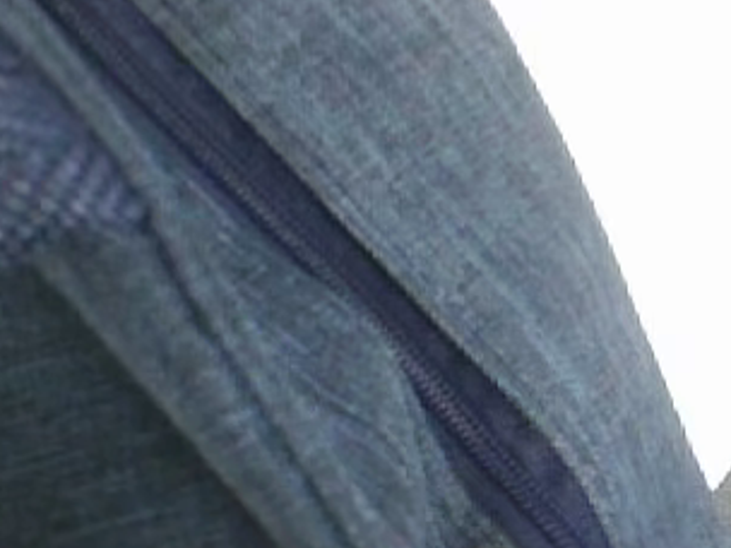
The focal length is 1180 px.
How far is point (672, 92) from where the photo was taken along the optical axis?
536 mm

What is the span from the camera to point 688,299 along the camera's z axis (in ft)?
1.672

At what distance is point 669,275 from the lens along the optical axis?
509 mm

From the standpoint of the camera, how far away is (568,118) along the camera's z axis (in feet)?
1.663
